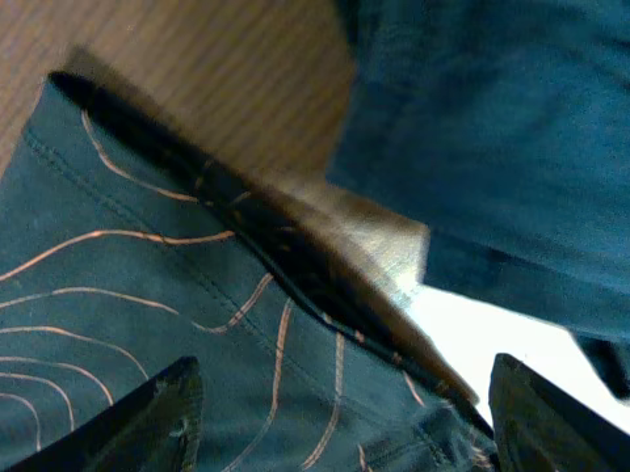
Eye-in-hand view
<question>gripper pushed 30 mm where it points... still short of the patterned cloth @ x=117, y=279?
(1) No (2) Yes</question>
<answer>2</answer>
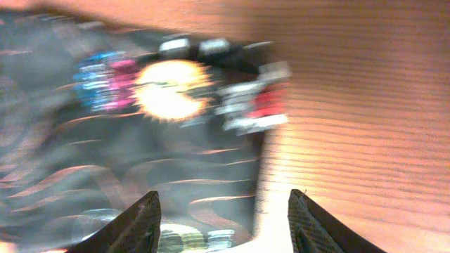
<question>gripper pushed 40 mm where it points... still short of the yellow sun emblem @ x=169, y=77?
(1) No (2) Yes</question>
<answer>2</answer>
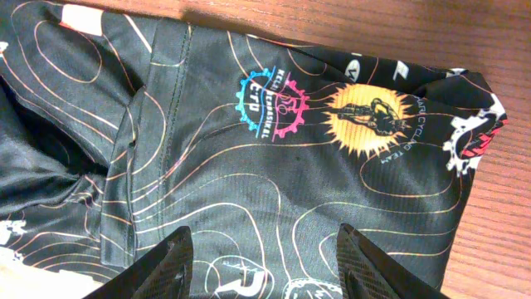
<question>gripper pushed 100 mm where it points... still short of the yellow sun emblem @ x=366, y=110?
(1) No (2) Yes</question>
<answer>1</answer>
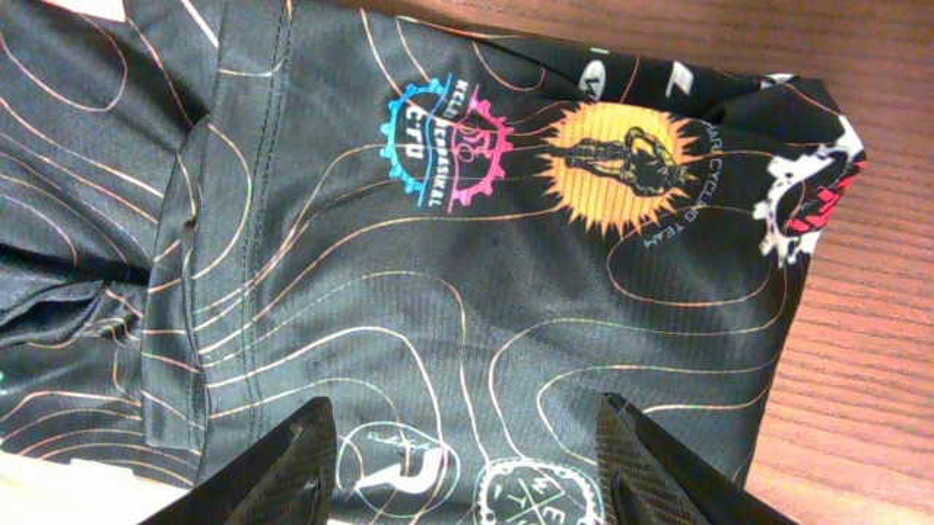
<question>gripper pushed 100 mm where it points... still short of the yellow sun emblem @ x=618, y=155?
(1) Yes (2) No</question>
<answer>2</answer>
